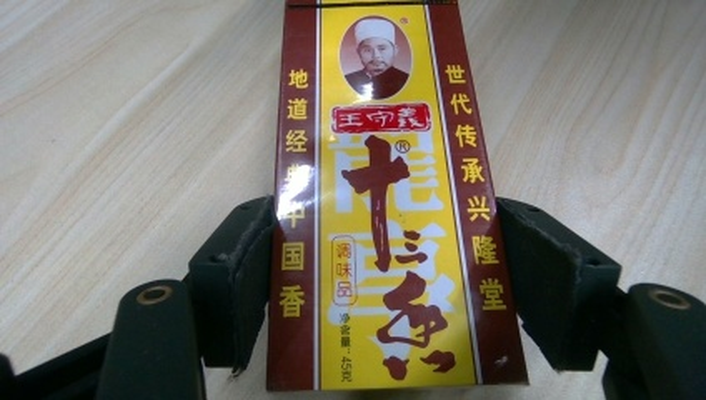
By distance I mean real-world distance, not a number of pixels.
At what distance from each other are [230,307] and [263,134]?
3.14 inches

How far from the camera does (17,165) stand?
0.416 feet

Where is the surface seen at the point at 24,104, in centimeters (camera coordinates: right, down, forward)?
(-12.5, -3.6, 13.6)

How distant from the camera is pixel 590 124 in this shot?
0.426ft

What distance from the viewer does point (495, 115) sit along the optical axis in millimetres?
132

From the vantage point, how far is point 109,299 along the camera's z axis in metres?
0.110

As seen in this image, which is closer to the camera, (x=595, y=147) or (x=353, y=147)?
(x=353, y=147)

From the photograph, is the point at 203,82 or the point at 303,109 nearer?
the point at 303,109

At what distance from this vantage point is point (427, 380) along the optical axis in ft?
0.244

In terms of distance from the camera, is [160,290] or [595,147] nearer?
[160,290]

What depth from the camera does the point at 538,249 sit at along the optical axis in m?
0.073

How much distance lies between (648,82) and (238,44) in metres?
0.159

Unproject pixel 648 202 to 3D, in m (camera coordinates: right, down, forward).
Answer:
(0.099, 0.001, 0.119)

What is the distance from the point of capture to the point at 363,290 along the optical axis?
81 millimetres

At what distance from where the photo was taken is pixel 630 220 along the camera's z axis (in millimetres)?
117

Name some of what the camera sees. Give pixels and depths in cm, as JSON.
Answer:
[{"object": "red-and-yellow spice box", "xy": [387, 207], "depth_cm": 8.7}]

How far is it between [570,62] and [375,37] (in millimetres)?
86
